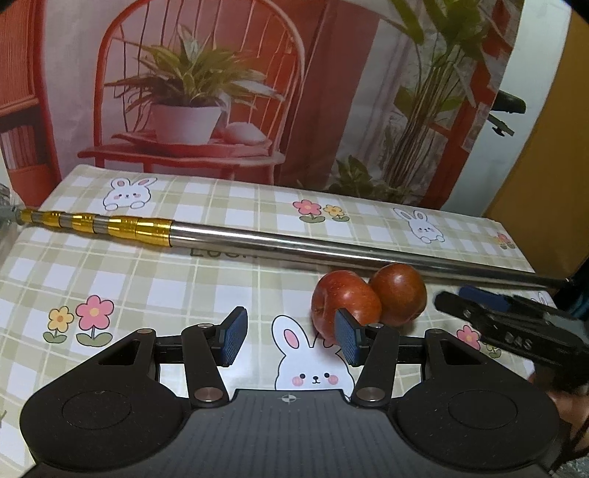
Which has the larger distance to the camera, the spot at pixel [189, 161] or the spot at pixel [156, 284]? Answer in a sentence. Comparing how far the spot at pixel [189, 161] and the spot at pixel [156, 284] are from the camera, the farther is the spot at pixel [189, 161].
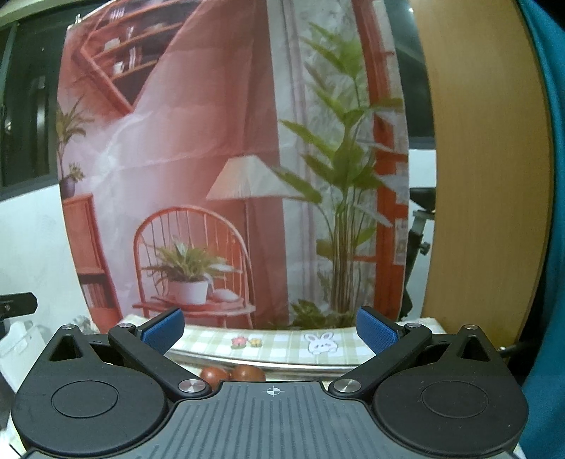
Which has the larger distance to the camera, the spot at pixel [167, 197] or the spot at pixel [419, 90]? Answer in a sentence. Comparing how far the spot at pixel [167, 197] and the spot at pixel [419, 90] are from the camera, the farther is the spot at pixel [419, 90].
